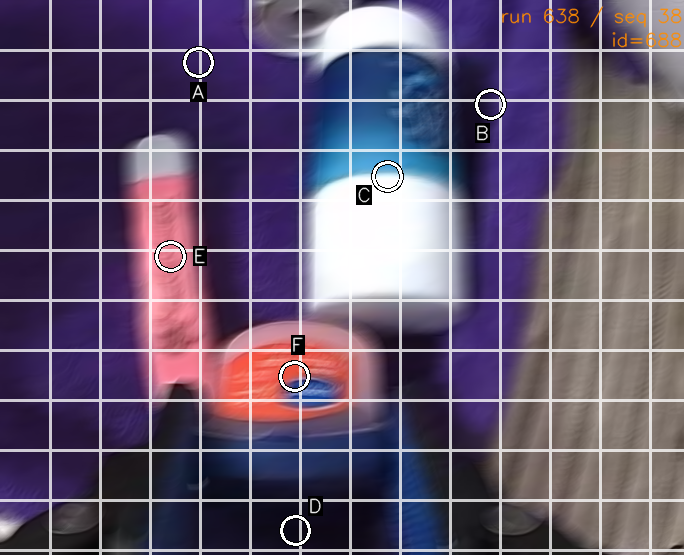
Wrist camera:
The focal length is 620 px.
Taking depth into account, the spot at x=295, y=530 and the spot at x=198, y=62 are 13.2 cm apart.
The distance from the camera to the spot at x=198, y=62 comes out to 17.2 cm.
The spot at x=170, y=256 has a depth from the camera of 14.0 cm.
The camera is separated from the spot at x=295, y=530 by 12.0 cm.
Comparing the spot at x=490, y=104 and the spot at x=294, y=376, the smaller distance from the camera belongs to the spot at x=294, y=376.
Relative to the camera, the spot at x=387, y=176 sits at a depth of 12.5 cm.
